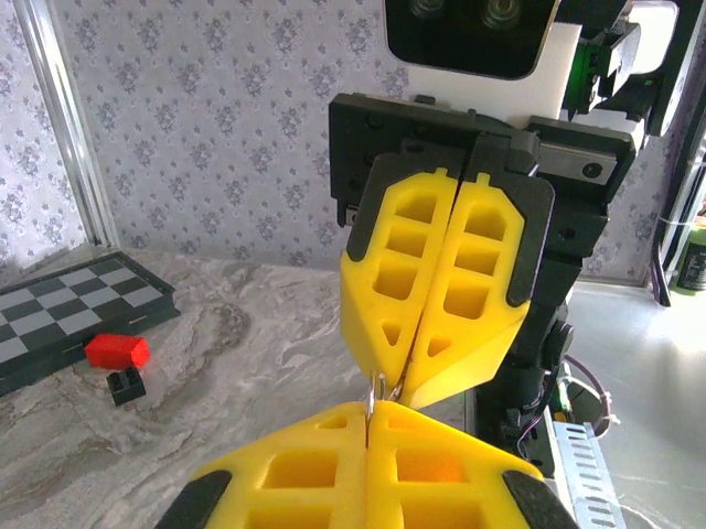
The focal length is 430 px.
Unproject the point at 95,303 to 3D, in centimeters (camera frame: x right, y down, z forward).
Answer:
(-34.7, 5.1, 56.7)

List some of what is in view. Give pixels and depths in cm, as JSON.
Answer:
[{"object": "black block", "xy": [125, 381], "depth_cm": 47.0}, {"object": "checkerboard", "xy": [66, 314], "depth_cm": 54.2}, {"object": "small red block", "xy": [117, 351], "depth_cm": 50.1}]

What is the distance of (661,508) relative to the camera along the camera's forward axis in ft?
1.204

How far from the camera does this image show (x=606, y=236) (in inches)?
27.39

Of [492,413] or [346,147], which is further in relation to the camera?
[492,413]

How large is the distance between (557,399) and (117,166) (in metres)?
0.840

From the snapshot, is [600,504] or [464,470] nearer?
[464,470]

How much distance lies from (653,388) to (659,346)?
0.093 meters

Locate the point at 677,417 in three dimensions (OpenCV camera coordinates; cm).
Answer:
(34.1, 16.2, 45.7)

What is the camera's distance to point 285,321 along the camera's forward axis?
1.983 ft

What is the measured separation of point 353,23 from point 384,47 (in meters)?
0.057

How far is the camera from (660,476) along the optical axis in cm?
39.4

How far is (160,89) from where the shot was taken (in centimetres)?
74.0

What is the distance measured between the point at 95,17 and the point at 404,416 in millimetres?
880

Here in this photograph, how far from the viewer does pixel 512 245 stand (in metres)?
0.118

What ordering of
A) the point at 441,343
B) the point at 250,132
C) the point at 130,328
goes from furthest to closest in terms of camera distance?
the point at 250,132 → the point at 130,328 → the point at 441,343

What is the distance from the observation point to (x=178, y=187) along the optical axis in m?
0.819

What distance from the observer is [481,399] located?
458 millimetres
